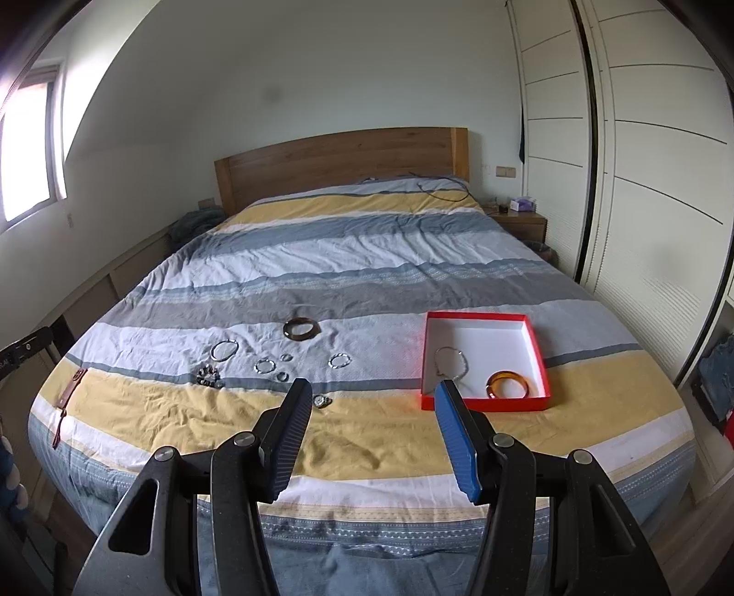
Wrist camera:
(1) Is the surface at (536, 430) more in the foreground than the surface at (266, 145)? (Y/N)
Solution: Y
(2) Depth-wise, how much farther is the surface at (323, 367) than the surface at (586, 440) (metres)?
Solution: 0.210
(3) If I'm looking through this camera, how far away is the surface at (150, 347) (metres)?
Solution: 0.575
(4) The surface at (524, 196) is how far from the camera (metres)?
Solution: 1.818
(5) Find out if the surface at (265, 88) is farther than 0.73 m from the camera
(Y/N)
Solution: Y
